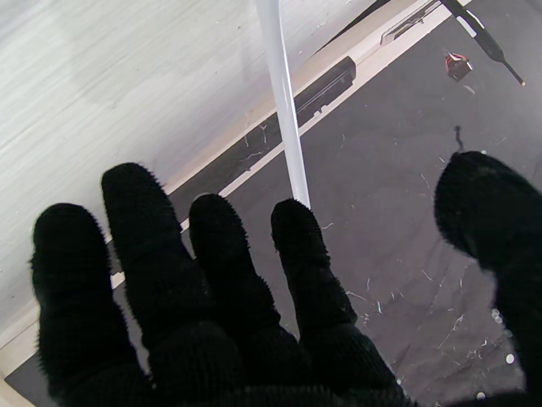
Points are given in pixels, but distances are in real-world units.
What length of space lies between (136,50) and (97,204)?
0.670 feet

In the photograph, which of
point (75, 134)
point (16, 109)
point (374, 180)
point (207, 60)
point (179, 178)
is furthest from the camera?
point (374, 180)

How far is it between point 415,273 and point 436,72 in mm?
410

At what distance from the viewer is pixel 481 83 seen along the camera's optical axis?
2.036 feet

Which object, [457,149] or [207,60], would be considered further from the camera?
[457,149]

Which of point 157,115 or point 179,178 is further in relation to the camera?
point 179,178

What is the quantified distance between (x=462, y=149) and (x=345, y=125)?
0.811ft

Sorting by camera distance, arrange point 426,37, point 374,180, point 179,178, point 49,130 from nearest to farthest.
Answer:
point 49,130
point 179,178
point 374,180
point 426,37

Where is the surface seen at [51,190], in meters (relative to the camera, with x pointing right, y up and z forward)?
(-0.169, 0.010, 0.250)

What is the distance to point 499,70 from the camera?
632 millimetres

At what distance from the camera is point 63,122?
19.8cm

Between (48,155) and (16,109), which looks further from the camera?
(48,155)

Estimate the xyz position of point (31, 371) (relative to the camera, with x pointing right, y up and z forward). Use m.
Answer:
(-0.368, -0.258, 0.494)

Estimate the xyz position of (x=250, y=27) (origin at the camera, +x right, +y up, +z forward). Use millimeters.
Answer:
(-17, 157, 279)

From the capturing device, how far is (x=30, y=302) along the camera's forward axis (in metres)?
0.43

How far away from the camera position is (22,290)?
0.38 meters

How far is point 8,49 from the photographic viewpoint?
0.441 ft

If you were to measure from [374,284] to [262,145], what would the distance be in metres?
0.32

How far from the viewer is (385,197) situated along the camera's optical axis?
560 mm

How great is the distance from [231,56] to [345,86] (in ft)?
1.12

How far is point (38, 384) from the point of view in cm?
49.5

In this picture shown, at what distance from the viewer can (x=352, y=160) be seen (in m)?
0.56

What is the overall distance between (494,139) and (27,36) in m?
0.74
